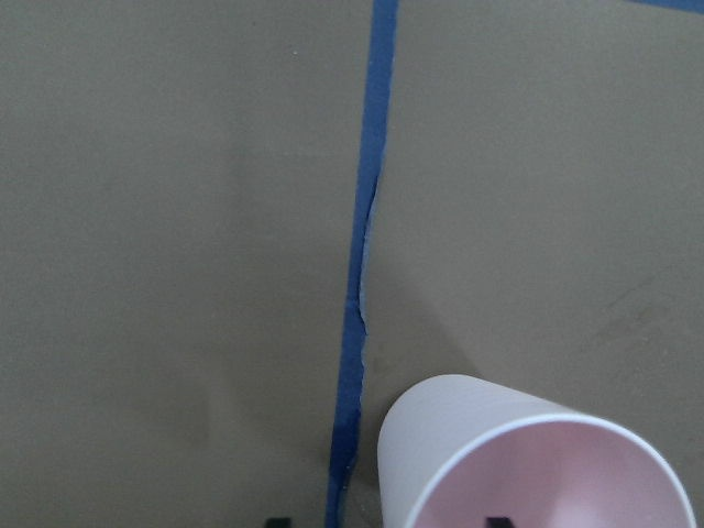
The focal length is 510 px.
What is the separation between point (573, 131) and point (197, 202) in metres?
0.15

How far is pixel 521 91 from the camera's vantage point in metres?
0.20

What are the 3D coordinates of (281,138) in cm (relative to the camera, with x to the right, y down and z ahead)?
(-2.7, -4.8, 19.2)

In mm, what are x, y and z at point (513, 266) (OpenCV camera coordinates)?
(64, 0, 204)

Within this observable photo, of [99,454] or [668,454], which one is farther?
[668,454]

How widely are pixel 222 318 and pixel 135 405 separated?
0.04m

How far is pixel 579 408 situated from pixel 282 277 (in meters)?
0.13

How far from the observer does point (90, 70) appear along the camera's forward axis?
0.603 ft

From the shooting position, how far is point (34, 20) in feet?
0.59

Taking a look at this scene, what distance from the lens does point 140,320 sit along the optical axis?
0.619 ft

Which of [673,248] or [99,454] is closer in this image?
[99,454]

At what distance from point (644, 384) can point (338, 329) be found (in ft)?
0.43

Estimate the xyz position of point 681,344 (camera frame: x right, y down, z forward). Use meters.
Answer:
(0.138, 0.033, 0.214)

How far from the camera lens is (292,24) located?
0.628 ft

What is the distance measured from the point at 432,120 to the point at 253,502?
162 mm

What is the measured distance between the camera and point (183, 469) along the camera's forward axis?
19.2 centimetres

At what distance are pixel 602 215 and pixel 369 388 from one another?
117 mm

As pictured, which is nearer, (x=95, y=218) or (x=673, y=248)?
(x=95, y=218)

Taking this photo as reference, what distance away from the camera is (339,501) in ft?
0.65

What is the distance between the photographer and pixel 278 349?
0.639 ft

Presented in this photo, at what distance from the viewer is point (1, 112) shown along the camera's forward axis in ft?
0.59
